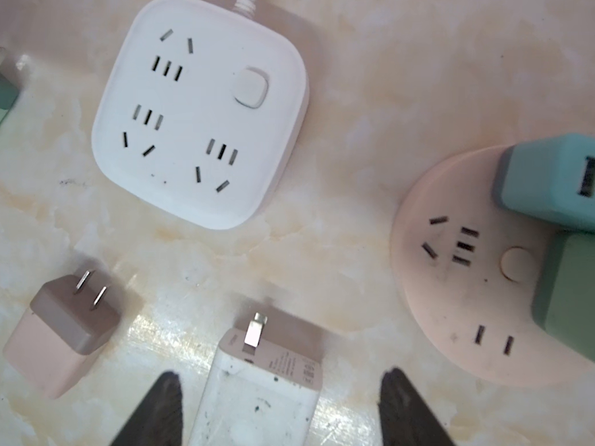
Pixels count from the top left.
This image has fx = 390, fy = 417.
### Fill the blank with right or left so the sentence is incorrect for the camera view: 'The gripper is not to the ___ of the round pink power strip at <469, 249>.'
Left.

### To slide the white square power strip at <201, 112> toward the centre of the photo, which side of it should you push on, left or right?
Left.

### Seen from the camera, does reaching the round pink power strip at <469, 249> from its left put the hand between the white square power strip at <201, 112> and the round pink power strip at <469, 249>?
Yes.

